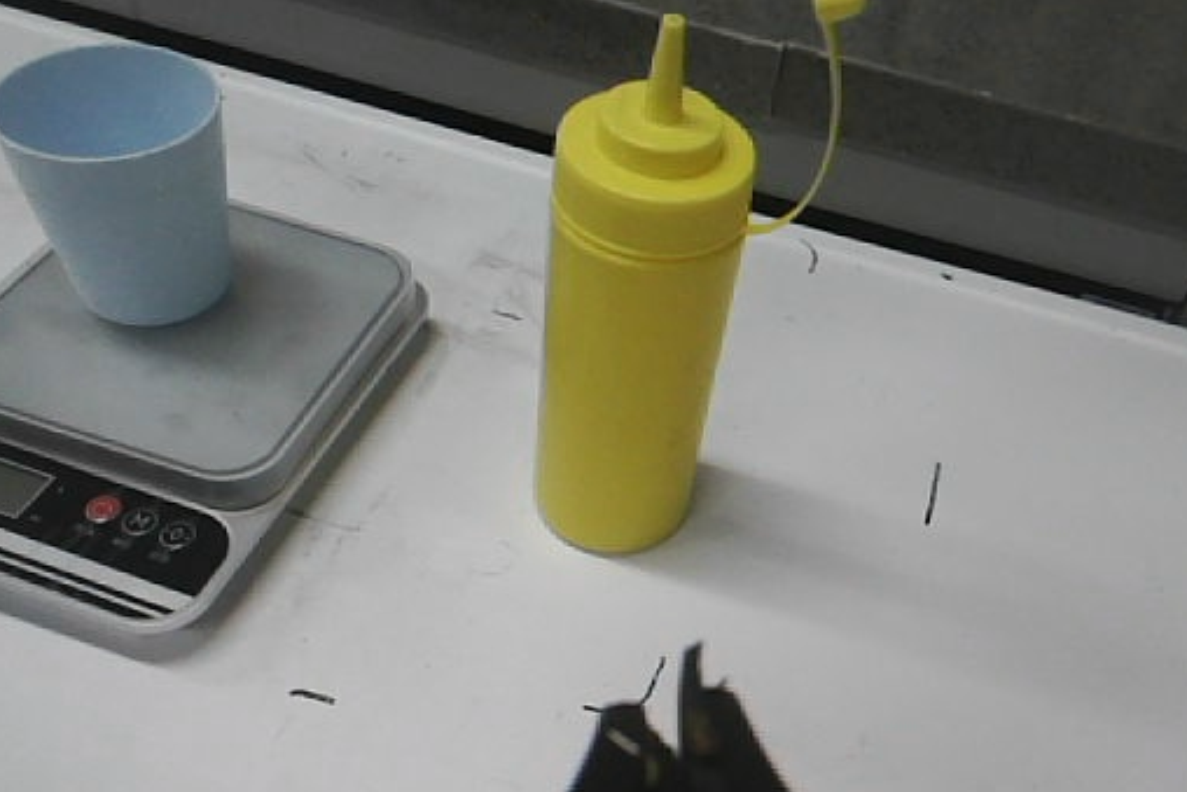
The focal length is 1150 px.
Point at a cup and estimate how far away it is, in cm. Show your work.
Position in the image: (120, 181)
Edge pixels: (99, 44), (123, 324)
Span in pixels = sqrt((123 - 99)**2 + (324 - 44)**2) = 281 px
Real span ~ 10.1 cm
Depth = focal length * real span / span in pixels = 1150 * 10.1 / 281 = 41.3 cm
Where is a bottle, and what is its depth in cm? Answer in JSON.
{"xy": [636, 325], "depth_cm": 36.0}
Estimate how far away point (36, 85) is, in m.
0.42
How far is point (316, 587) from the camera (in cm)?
42.5
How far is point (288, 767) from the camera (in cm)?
37.9
